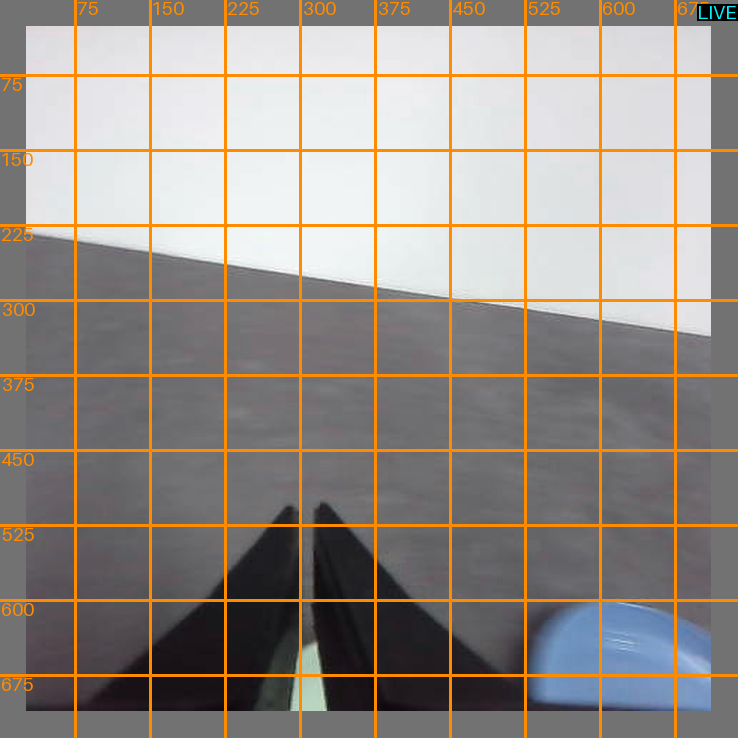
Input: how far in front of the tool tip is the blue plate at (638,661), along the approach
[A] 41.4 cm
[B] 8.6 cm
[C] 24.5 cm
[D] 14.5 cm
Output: [C]
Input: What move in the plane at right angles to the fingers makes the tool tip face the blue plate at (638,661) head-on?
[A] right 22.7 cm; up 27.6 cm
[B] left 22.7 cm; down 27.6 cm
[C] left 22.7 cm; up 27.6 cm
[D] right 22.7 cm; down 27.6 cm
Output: [D]
